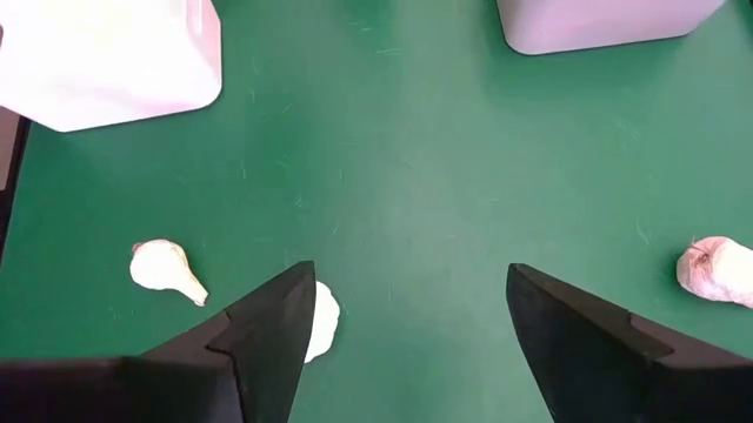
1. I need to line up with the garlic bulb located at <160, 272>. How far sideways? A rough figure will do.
Approximately 18 cm to the left.
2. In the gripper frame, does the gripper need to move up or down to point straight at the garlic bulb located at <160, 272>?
It's down in the gripper's frame.
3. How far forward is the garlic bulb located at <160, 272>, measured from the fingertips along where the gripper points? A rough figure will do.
I'd say 17 cm.
